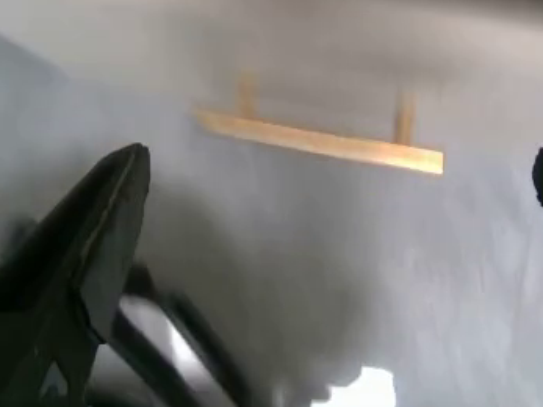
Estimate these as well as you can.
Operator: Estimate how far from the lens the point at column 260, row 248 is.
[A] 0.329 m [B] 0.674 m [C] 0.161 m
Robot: [B] 0.674 m
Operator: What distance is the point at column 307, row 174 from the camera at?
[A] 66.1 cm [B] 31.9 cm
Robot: [A] 66.1 cm
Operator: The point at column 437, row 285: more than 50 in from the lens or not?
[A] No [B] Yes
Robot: [A] No
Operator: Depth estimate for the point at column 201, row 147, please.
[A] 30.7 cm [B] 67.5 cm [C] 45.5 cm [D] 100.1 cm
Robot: [B] 67.5 cm
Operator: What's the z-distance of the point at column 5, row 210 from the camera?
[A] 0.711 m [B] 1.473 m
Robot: [A] 0.711 m
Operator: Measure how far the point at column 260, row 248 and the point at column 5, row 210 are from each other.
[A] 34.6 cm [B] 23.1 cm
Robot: [A] 34.6 cm
